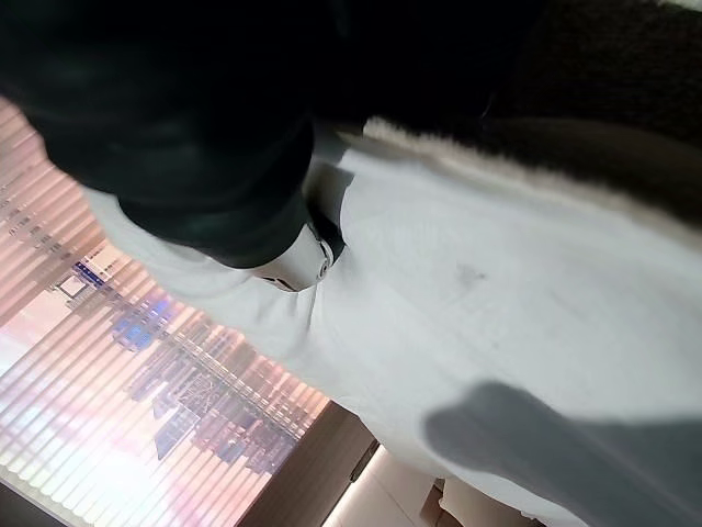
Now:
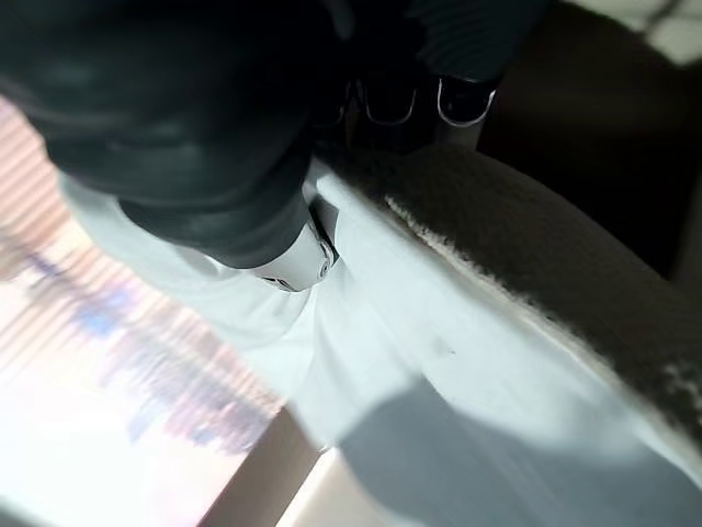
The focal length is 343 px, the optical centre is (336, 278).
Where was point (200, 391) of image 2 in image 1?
[228, 406]
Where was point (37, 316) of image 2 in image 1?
[79, 324]
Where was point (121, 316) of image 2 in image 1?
[158, 328]
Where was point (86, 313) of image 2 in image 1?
[126, 323]
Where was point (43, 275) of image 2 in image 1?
[86, 283]
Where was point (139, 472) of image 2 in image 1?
[167, 486]
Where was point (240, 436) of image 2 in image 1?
[268, 453]
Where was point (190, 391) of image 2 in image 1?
[219, 406]
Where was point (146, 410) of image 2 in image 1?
[177, 422]
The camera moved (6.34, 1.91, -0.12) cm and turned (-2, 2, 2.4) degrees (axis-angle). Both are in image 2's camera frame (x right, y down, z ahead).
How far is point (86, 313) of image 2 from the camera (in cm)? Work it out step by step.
Same point in image 1: (126, 323)
Lens distortion: small
Without the rotation = (126, 323) rotated by (2, -2, -2.4) degrees = (112, 321)
Parallax in x = 112 - 86 = 26 px
Pixels from centre = 112 - 336 = -224 px
Depth = (focal length * move right - pixels from centre * move ahead) / parallax = (343 * 6.34 - (-224) * (-0.12)) / 26 = (2174.62 - 26.88) / 26 = 2147.74 / 26 = 82.6 cm
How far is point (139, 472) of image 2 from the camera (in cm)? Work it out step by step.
Same point in image 1: (167, 486)
Lens distortion: small
Without the rotation = (167, 486) rotated by (2, -2, -2.4) degrees = (164, 480)
Parallax in x = 164 - 139 = 25 px
Pixels from centre = 164 - 336 = -172 px
Depth = (focal length * move right - pixels from centre * move ahead) / parallax = (343 * 6.34 - (-172) * (-0.12)) / 25 = (2174.62 - 20.64) / 25 = 2153.98 / 25 = 86.2 cm
